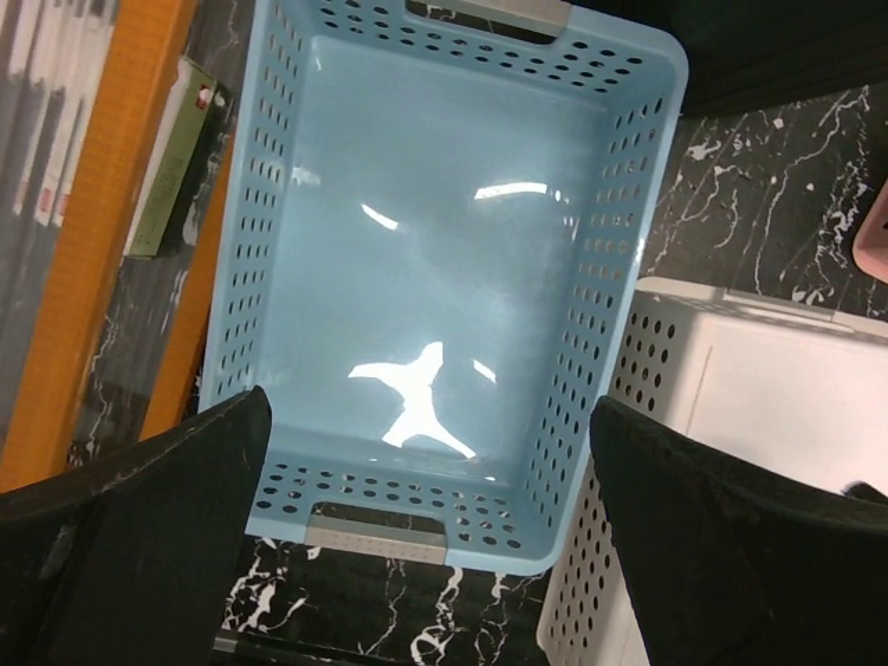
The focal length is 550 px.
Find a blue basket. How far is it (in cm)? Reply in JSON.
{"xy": [446, 183], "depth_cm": 34.5}
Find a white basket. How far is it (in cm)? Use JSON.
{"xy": [774, 382], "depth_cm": 29.5}
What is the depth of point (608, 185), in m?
0.324
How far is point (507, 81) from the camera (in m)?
0.337
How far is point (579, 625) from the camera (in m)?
0.356
